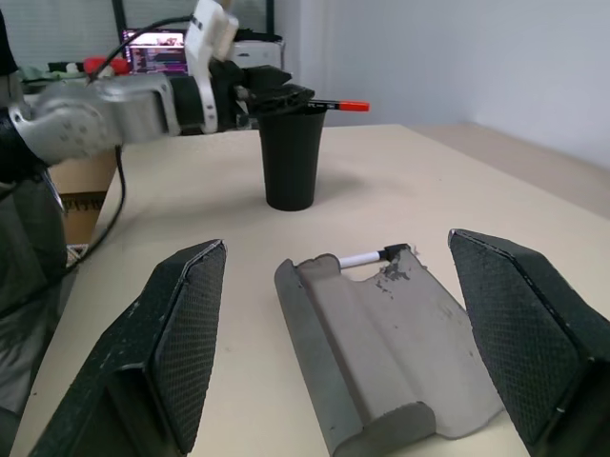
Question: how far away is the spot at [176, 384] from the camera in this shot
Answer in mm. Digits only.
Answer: 65

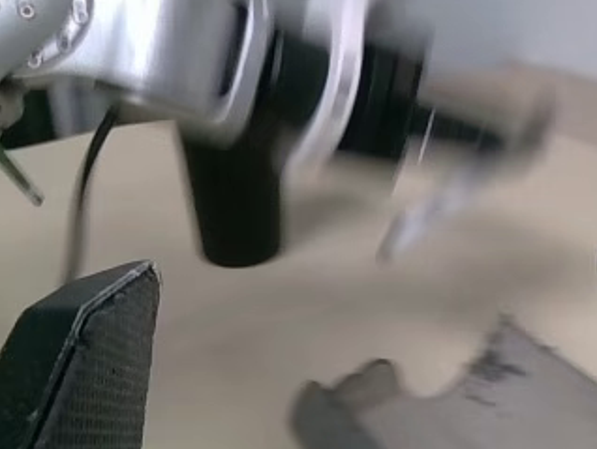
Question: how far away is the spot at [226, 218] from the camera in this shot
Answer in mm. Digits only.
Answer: 470

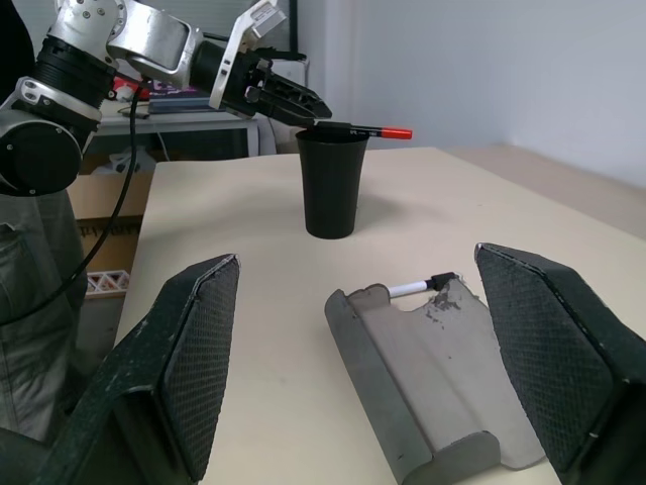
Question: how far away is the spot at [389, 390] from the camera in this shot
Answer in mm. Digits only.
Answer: 235

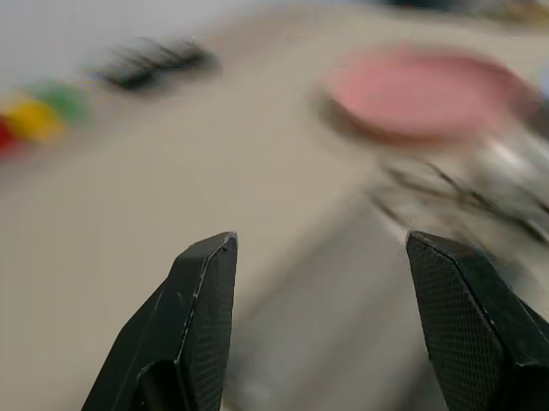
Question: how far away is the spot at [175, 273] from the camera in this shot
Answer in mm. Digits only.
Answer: 75

